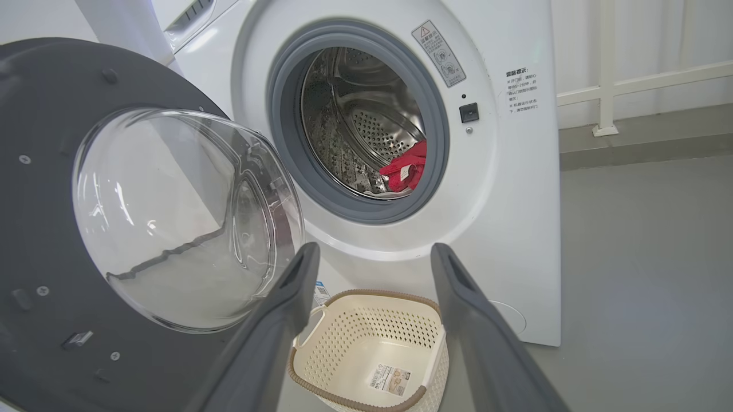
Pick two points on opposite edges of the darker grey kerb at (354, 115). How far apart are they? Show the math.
Physical size: about 31.5 cm
Edges: (308, 26), (407, 216)
Size in the image = sqrt((407 - 308)^2 + (216 - 26)^2) = 214 px
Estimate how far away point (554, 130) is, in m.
0.30
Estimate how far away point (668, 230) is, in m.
0.60
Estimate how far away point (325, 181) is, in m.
0.56
